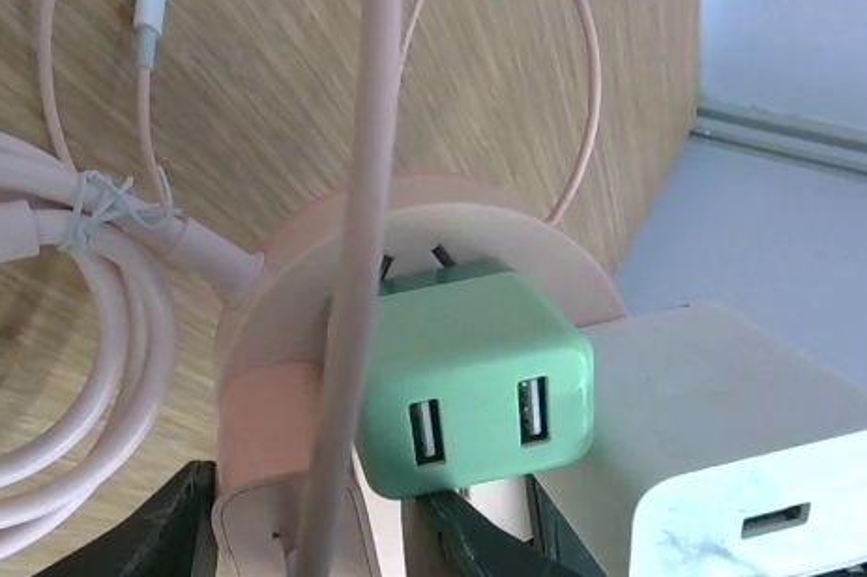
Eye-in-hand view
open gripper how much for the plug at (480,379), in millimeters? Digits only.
36

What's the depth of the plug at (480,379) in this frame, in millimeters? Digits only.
115

